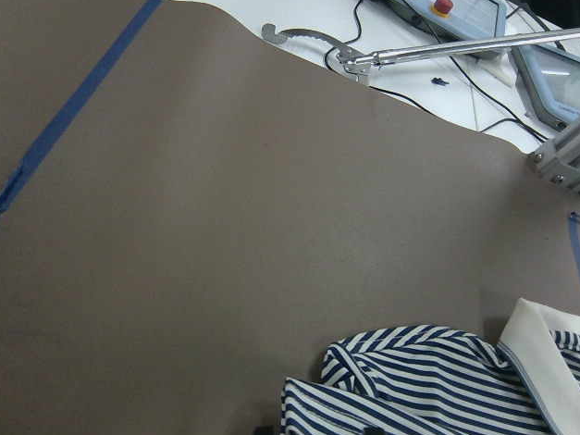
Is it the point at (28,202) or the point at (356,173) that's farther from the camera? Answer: The point at (356,173)
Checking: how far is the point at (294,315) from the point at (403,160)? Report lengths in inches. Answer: 6.8 in
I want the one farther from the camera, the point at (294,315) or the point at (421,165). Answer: The point at (421,165)
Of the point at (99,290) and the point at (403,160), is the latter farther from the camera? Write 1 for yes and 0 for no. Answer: 1
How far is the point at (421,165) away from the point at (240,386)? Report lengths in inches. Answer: 9.1 in
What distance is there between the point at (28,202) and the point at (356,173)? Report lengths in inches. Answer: 8.4 in
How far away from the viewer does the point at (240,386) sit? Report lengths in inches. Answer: 8.3 in
